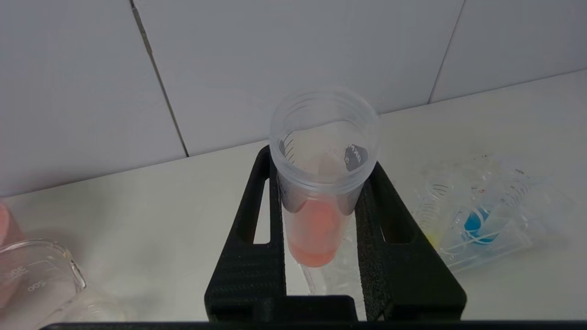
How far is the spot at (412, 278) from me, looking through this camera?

Looks like 6.8 centimeters.

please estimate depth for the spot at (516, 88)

52.9 centimeters.

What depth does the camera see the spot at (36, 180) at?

Depth: 37.3 centimeters.

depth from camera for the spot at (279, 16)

Its depth is about 33.2 centimeters.

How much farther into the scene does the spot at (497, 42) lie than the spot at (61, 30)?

The spot at (497, 42) is farther by 17.9 centimeters.

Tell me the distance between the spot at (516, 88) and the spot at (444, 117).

roughly 17.9 centimeters

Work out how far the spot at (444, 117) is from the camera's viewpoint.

Depth: 47.5 centimeters.

